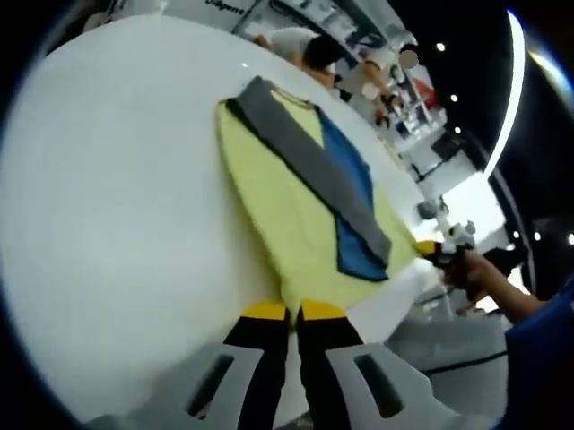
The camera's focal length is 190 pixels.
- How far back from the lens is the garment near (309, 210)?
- Approx. 209 millimetres.
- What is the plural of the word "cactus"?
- Cacti or cactuses
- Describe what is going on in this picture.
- A gripper with yellow tips holds the edge of a yellow garment with blue and grey parts on a white table, while people work in the background.
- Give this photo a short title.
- Gripper holding a yellow garment
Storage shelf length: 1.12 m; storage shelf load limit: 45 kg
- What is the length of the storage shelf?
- 1.12 m
